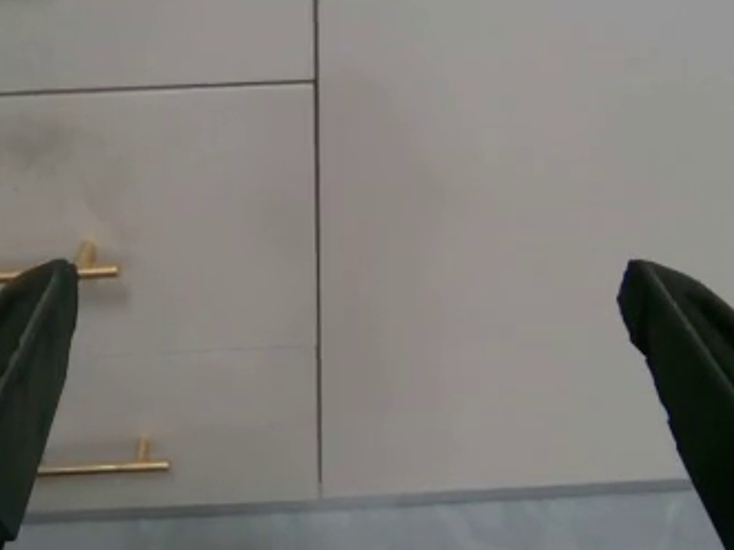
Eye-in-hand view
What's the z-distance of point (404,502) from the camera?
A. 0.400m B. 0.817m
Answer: B. 0.817m
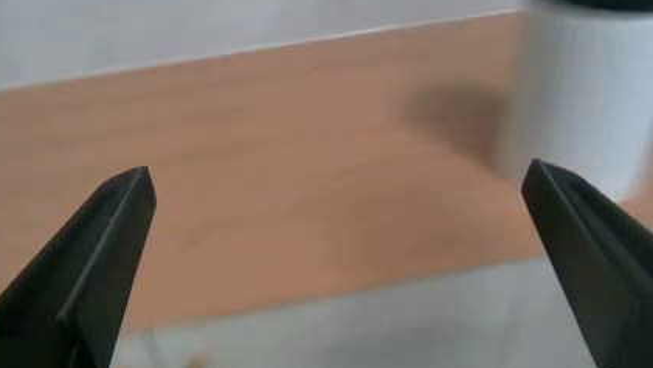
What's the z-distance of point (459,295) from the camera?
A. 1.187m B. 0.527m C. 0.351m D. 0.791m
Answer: B. 0.527m
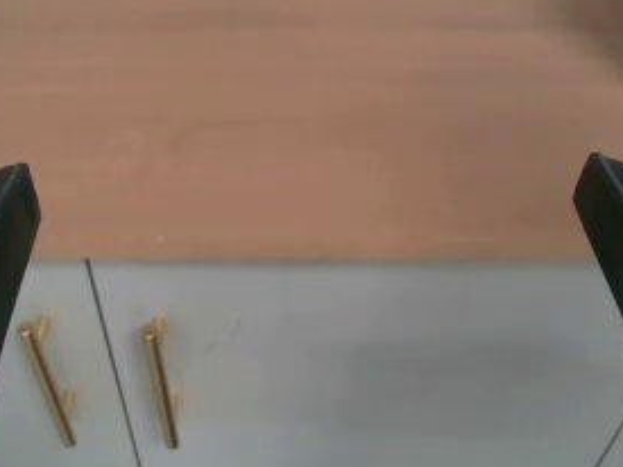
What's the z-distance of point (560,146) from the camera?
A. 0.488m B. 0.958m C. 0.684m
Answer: A. 0.488m
